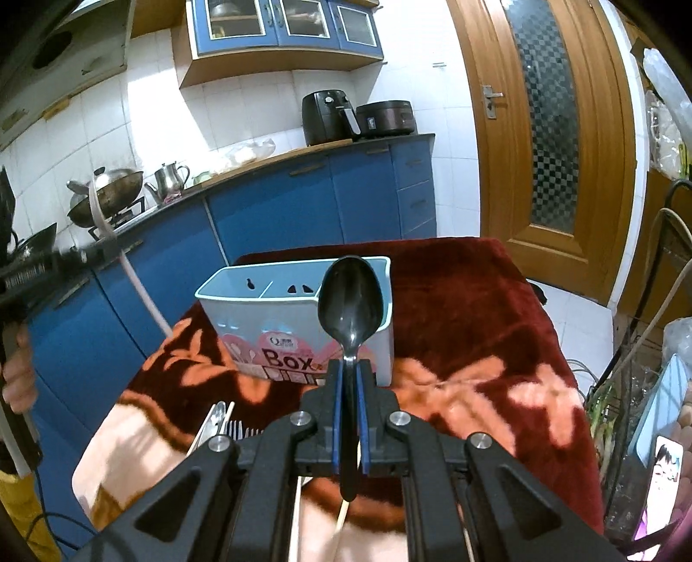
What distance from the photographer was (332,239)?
1016 millimetres

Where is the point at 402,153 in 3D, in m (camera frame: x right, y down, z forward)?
(0.268, -0.716, 1.132)

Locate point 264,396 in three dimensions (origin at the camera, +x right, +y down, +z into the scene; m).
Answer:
(-0.087, 0.101, 0.258)

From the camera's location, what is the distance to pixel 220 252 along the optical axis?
71.9 centimetres

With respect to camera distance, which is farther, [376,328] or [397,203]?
[397,203]

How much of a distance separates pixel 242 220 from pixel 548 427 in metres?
0.834

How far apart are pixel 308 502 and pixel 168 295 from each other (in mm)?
700

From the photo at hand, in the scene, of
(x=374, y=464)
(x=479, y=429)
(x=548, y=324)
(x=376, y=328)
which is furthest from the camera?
(x=548, y=324)

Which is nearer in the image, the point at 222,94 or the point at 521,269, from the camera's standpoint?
the point at 222,94

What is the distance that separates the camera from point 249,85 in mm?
940

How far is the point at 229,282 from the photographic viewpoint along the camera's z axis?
288 mm

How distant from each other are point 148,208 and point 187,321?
858 mm

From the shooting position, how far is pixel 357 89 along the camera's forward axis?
132.3cm

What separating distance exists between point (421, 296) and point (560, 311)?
1.151 meters

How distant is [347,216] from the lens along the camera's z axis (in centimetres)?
103.2

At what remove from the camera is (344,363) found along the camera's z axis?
0.385 ft

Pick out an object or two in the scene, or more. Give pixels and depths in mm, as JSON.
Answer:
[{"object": "red flowered tablecloth", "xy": [467, 329], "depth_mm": 280}, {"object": "black plastic spoon", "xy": [351, 303], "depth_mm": 120}, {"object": "light blue utensil box", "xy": [260, 320], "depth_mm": 226}, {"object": "wooden door", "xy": [545, 130], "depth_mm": 770}]

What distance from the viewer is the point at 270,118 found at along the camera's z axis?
1.100 metres
